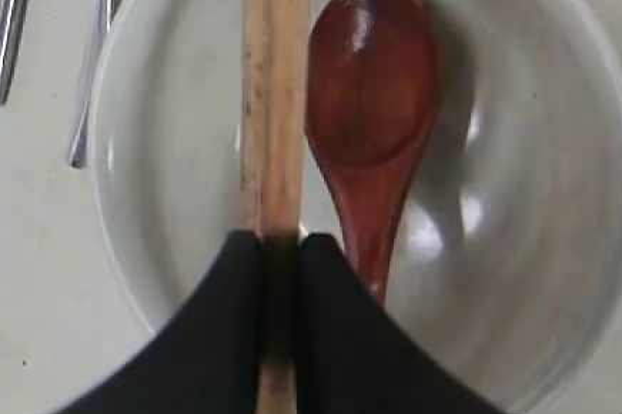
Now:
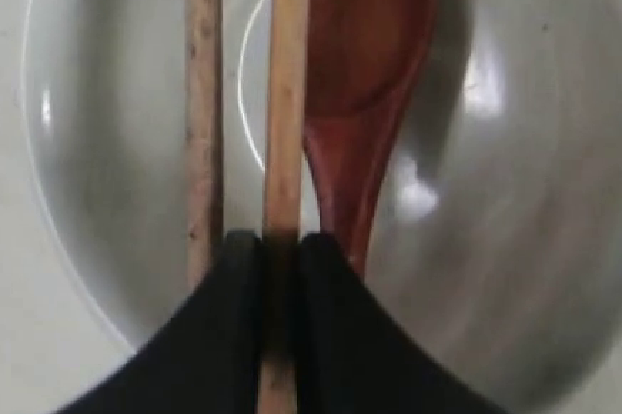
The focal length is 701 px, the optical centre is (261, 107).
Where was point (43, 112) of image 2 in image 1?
[108, 159]
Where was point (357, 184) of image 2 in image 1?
[379, 225]
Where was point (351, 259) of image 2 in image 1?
[374, 286]
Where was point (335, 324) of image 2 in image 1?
on the gripper
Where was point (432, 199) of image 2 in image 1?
[442, 241]
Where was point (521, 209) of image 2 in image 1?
[518, 248]
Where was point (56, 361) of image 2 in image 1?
hidden
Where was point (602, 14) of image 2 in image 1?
[578, 86]
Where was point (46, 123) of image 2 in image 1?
[110, 169]
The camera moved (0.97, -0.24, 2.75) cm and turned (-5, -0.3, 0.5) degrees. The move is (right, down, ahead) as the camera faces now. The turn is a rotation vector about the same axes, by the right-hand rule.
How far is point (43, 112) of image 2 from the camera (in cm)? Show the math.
Same point in image 1: (108, 159)
Lens distortion: small
With the camera's turn undone = (108, 159) rotated by (5, 0.3, -0.5) degrees = (112, 99)
Parallax in x = 112 - 43 = 69 px
Pixels from centre = 112 - 261 = -149 px
Depth = (focal length * move right - pixels from centre * move ahead) / parallax = (701 * 0.97 - (-149) * 2.75) / 69 = (679.97 - (-409.75)) / 69 = 1089.72 / 69 = 15.8 cm
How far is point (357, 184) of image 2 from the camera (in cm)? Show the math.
Same point in image 1: (379, 225)
Lens distortion: small
With the camera's turn undone = (379, 225) rotated by (5, 0.3, -0.5) degrees = (382, 162)
Parallax in x = 382 - 357 = 25 px
Pixels from centre = 382 - 261 = 121 px
Depth = (focal length * move right - pixels from centre * move ahead) / parallax = (701 * 0.97 - 121 * 2.75) / 25 = (679.97 - 332.75) / 25 = 347.22 / 25 = 13.9 cm
